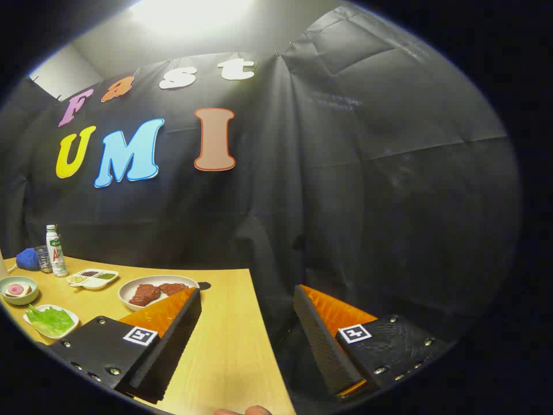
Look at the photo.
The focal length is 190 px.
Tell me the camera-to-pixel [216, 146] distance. 661 mm
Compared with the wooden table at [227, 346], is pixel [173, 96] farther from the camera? Yes
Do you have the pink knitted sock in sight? No
